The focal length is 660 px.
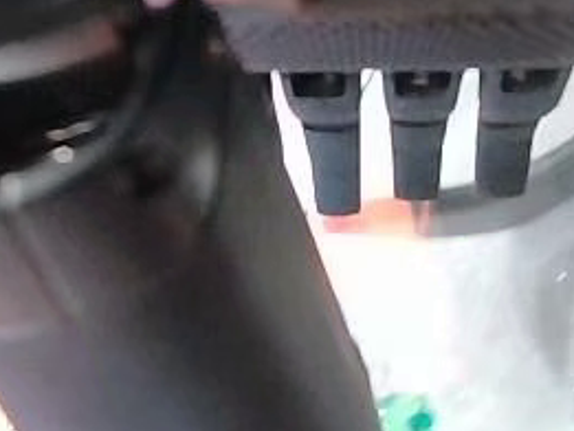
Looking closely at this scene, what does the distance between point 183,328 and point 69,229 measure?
0.044 feet

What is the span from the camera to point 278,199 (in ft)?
0.215

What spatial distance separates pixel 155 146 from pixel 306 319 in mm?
26

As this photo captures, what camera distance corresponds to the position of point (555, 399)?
45.5cm

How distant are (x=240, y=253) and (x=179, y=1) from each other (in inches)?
0.86

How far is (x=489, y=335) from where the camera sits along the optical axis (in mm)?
517

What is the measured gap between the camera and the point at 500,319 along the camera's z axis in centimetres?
50.4

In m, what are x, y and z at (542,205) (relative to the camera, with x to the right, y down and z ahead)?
(0.180, -0.008, 0.452)

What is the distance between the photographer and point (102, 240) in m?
0.055

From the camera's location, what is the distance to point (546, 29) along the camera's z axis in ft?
0.210

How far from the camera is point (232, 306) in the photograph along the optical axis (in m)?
0.061

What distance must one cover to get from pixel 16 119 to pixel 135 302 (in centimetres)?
1.8

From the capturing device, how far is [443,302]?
0.572 m

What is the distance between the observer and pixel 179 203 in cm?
5.6

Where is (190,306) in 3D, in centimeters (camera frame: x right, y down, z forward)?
(-0.9, 0.8, 5.9)

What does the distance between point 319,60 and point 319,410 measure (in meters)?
0.039

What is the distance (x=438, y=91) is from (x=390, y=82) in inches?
0.40

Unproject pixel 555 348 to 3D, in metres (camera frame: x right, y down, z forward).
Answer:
(0.191, 0.095, 0.451)
